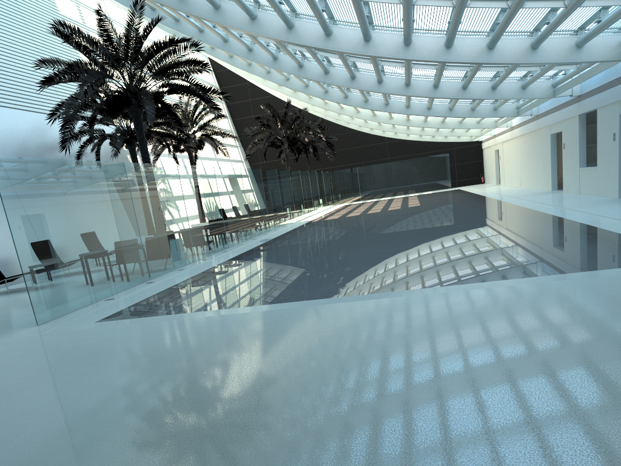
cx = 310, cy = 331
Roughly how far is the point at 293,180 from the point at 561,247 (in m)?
21.3

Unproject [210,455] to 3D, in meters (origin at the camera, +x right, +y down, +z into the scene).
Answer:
(-0.62, 0.77, 3.28)

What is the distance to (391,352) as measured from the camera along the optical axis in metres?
4.71

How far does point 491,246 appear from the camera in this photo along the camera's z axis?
1012cm

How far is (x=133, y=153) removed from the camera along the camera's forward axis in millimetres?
20813

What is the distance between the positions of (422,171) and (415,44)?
2977 centimetres

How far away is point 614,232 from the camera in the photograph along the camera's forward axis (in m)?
9.71

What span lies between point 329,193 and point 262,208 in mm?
19951

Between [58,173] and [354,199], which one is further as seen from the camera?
[354,199]

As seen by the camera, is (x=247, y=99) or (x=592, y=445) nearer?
(x=592, y=445)

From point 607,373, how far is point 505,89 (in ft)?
56.0

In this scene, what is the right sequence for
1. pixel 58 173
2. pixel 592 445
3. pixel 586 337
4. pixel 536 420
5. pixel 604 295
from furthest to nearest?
pixel 58 173
pixel 604 295
pixel 586 337
pixel 536 420
pixel 592 445

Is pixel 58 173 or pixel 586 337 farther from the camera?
pixel 58 173

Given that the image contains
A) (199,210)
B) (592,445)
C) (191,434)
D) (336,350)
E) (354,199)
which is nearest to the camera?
(592,445)

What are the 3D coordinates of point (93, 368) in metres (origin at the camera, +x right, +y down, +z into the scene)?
(-2.31, 0.39, 5.62)

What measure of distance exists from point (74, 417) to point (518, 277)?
5.71m

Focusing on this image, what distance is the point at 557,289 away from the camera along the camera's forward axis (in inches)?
237

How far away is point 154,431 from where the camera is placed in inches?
149

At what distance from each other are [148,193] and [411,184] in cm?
3224

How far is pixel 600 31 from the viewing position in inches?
418

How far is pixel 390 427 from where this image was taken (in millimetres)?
3302

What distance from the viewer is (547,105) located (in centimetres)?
2143

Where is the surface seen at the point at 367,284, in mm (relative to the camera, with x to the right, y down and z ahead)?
(884, -735, 8240)
